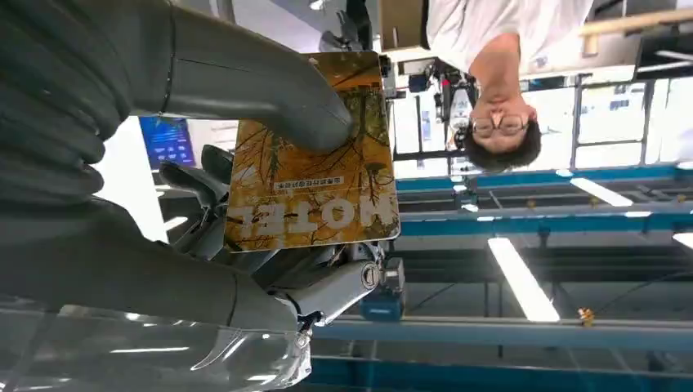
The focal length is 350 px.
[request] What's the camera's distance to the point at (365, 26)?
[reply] 185.6 centimeters
